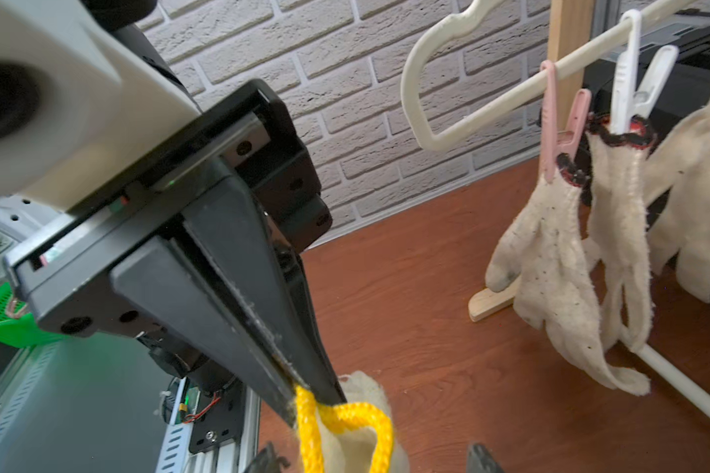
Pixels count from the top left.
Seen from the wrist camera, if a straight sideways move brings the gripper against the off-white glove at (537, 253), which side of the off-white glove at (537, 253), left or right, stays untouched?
right

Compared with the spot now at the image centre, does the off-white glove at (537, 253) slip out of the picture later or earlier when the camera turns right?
later

